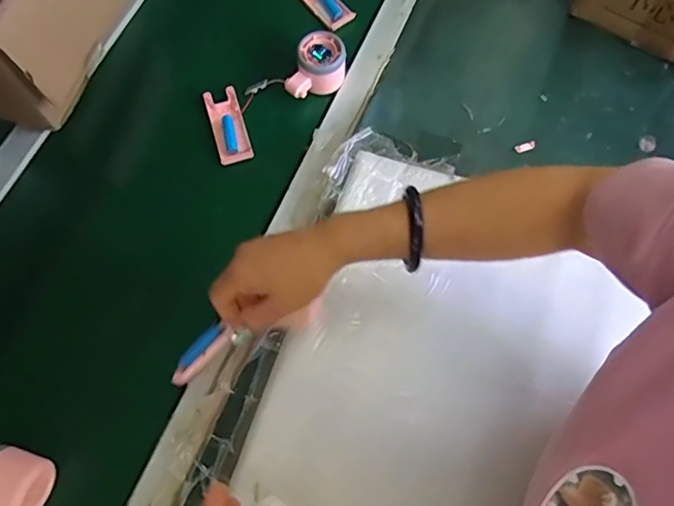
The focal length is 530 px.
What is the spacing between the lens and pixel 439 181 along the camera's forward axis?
0.614m

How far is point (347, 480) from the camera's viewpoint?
531 millimetres

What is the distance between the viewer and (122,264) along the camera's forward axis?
730 millimetres

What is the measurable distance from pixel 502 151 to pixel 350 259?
1.081ft

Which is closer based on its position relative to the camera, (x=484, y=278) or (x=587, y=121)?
(x=484, y=278)

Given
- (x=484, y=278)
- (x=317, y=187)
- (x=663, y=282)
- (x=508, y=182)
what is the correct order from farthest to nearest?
(x=317, y=187) > (x=484, y=278) > (x=508, y=182) > (x=663, y=282)

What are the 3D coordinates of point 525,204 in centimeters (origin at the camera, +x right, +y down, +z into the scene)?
(14.8, -3.8, 41.5)

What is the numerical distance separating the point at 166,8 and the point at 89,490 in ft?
2.071

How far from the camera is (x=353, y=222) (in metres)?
0.421

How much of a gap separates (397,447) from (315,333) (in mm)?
142

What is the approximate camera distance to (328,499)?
20.60 inches

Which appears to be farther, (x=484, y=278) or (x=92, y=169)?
(x=92, y=169)

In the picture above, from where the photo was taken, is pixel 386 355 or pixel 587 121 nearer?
pixel 386 355

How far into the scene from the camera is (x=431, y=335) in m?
0.539

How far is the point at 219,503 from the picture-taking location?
381mm

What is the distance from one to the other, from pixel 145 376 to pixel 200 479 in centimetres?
23.9

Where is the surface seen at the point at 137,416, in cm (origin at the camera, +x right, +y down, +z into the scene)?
(-26.1, 21.4, 69.2)

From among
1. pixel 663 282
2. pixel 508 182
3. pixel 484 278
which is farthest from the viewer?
pixel 484 278

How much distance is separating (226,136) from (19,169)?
0.258 m

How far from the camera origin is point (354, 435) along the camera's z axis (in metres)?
0.543

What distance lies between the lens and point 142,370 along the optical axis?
713 millimetres

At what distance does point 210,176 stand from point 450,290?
0.379 meters

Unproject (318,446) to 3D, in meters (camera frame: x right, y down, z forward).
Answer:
(-0.019, 0.197, 0.539)
